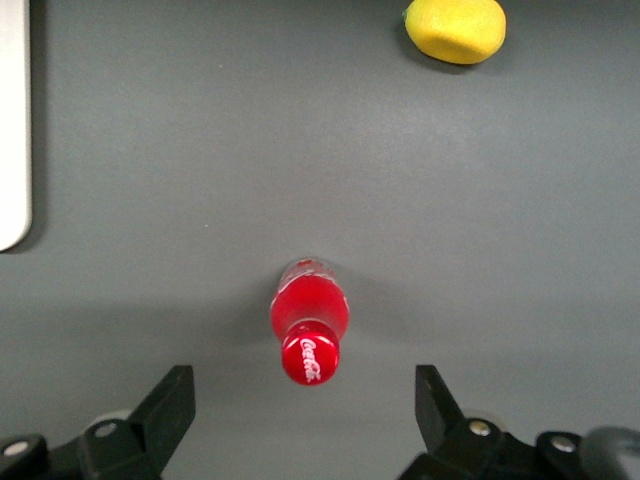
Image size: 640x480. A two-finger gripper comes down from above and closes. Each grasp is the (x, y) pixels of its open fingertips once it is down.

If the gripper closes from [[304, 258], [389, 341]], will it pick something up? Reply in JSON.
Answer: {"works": false, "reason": "slips"}

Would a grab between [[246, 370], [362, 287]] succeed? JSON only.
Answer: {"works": true}

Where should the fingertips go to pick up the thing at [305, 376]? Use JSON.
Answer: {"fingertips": [[264, 325], [355, 322]]}

